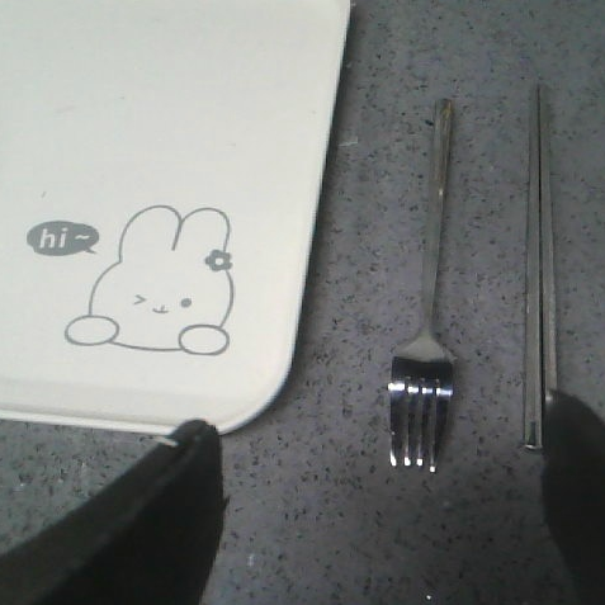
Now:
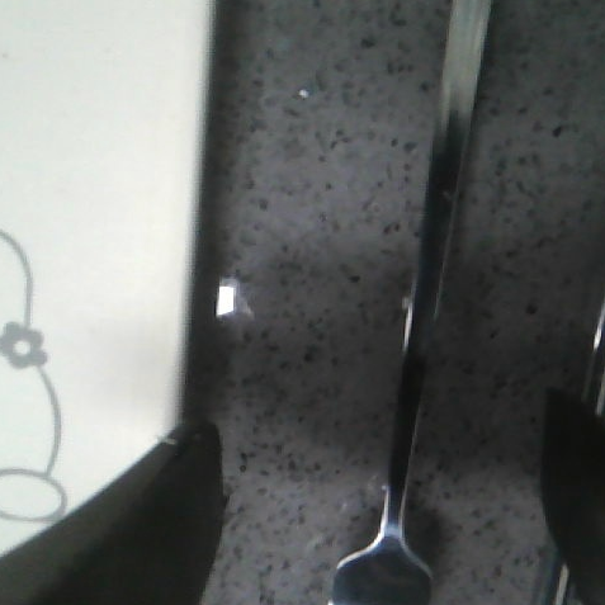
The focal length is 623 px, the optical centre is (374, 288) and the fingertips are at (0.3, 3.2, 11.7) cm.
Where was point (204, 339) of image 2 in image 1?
[316, 257]
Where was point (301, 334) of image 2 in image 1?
[368, 256]
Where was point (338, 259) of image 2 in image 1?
[387, 222]
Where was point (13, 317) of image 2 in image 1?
[217, 247]
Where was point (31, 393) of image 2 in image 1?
[219, 283]
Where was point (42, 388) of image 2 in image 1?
[226, 280]
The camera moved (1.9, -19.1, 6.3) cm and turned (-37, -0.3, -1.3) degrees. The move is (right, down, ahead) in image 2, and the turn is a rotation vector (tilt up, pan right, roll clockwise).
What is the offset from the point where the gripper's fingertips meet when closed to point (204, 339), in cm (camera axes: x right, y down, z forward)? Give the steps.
In image 1: (316, 257)
Lens distortion: small
With the camera's turn undone = (316, 257) rotated by (37, 0.3, 1.3) degrees = (309, -234)
Parallax in y = -234 − 339 = -573 px
Pixels from centre = -234 − 288 = -522 px
Depth = (focal length × move down − pixels from centre × move ahead) / parallax = (623 × (-19.1) − (-522) × 6.3) / (-573) = (-11899.3 − (-3288.6)) / (-573) = -8610.7 / (-573) = 15.0 cm
Right of the camera = (x − centre x) × depth / focal length = (204 − 374) × 15.0 / 623 = -4.1 cm
Down from the camera = (y − centre y) × depth / focal length = (339 − 288) × 15.0 / 623 = 1.2 cm
From the fingertips = (right, down, depth) − fingertips = (-4.1, 1.2, 15.0) − (0.3, 3.2, 11.7) = (-4.4, -2.0, 3.3) cm
Would the fingertips close on that exact spot? no
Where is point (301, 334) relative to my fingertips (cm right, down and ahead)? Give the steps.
In image 1: (368, 256)
Lens distortion: small
With the camera's turn undone = (368, 256) rotated by (37, 0.3, 1.3) degrees = (377, -234)
Parallax in y = -234 − 334 = -568 px
Pixels from centre = -234 − 288 = -522 px
Depth = (focal length × move down − pixels from centre × move ahead) / parallax = (623 × (-19.1) − (-522) × 6.3) / (-568) = (-11899.3 − (-3288.6)) / (-568) = -8610.7 / (-568) = 15.2 cm
Right of the camera = (x − centre x) × depth / focal length = (301 − 374) × 15.2 / 623 = -1.8 cm
Down from the camera = (y − centre y) × depth / focal length = (334 − 288) × 15.2 / 623 = 1.1 cm
From the fingertips = (right, down, depth) − fingertips = (-1.8, 1.1, 15.2) − (0.3, 3.2, 11.7) = (-2.1, -2.1, 3.5) cm
Would the fingertips close on that exact spot? no
